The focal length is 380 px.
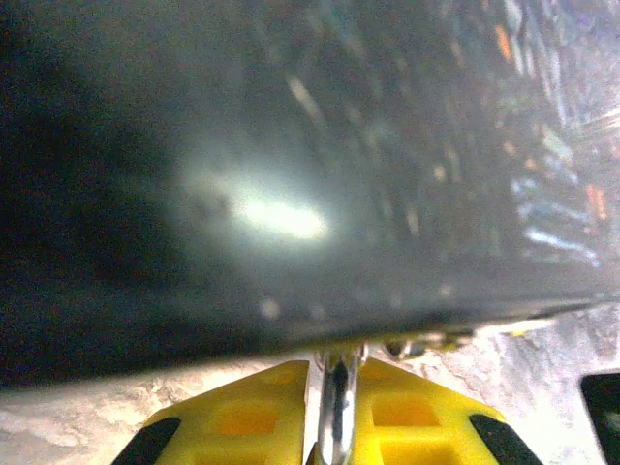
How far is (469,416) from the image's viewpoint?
6.2cm

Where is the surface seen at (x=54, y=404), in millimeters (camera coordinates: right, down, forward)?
(-53, 35, 77)

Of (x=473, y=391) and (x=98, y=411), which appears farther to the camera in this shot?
(x=473, y=391)

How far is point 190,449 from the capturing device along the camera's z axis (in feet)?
0.180

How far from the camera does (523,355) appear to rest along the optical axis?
0.757 feet

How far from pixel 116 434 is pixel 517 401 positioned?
0.700ft

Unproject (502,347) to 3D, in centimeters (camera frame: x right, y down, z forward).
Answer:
(10.6, 6.5, 21.4)

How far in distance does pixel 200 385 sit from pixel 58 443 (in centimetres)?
3.1

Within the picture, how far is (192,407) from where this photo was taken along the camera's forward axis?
0.217 feet

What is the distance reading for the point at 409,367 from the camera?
0.510 ft

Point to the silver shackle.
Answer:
(336, 407)

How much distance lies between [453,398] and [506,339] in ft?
0.578

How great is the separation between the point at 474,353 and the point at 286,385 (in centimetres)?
15.0

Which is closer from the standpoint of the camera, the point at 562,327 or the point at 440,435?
the point at 440,435

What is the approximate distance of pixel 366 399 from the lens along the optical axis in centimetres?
6.9

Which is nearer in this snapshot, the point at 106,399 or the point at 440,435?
the point at 440,435

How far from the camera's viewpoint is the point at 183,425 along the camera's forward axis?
0.198 ft

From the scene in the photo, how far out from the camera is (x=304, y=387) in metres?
0.073
